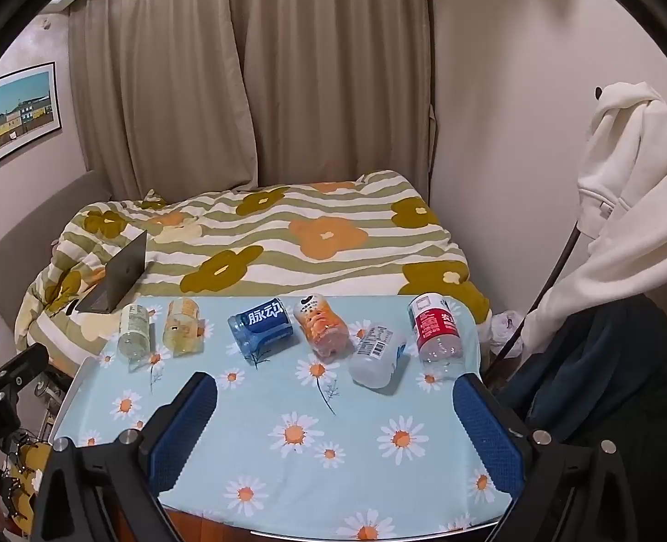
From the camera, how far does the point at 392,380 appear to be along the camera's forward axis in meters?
0.369

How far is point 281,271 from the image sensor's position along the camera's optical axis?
84.4cm

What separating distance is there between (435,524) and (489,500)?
0.073m

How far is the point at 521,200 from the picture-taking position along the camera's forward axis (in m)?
0.717

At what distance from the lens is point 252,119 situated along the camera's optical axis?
4.326 ft

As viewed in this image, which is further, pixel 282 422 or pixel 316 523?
pixel 282 422

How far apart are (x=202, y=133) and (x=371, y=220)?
1.091 metres

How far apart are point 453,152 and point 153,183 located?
5.874 feet

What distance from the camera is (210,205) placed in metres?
1.355

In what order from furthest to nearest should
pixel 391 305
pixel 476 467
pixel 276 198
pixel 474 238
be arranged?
pixel 276 198, pixel 474 238, pixel 391 305, pixel 476 467

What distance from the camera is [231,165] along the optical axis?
1.444 metres

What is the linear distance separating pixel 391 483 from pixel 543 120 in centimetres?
89.4

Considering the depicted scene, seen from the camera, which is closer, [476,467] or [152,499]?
[152,499]

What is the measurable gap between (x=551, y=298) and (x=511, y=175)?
28.29 inches

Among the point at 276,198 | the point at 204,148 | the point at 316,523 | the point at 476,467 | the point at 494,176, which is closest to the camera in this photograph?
the point at 316,523

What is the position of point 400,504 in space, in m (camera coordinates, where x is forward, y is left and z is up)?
(0.226, -0.076, -0.255)

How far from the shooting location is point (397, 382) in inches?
14.33

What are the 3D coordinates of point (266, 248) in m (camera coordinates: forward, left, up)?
(0.932, 0.224, 0.078)

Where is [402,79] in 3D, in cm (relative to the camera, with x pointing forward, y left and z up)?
(122.9, -36.8, 103.9)

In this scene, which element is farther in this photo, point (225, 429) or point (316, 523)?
point (225, 429)

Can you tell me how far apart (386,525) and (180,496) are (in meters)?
0.249

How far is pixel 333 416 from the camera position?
32.9 cm

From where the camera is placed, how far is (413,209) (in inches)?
44.71
